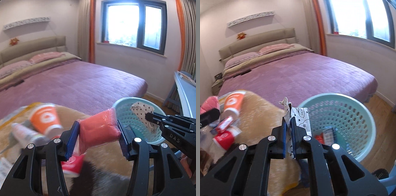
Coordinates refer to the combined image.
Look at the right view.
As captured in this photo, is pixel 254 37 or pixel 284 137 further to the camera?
pixel 254 37

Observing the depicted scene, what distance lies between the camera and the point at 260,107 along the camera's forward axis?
0.28 metres

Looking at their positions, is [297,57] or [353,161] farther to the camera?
[297,57]

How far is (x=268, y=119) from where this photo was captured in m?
0.25

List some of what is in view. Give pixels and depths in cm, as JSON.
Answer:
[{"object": "small red box", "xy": [225, 123], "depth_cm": 18.3}, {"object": "red cup", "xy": [224, 139], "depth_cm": 15.4}, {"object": "crumpled patterned paper wrapper", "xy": [301, 119], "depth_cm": 14.9}]

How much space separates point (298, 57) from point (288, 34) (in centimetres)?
104.1

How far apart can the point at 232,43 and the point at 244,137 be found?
7.297 feet

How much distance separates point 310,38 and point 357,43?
4.593ft

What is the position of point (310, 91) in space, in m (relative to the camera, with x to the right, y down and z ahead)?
(0.087, -0.051, 0.664)

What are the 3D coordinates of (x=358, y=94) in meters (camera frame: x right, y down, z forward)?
(0.505, -0.025, 0.655)

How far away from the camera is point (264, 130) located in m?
0.21

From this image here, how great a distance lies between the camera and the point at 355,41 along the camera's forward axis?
123.9cm

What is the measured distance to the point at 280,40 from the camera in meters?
1.88

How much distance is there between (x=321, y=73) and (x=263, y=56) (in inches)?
42.81

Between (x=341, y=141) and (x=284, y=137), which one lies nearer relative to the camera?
(x=284, y=137)

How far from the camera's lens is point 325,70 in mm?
914

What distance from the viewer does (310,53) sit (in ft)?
5.52

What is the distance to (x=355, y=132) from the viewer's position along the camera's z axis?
0.30 metres
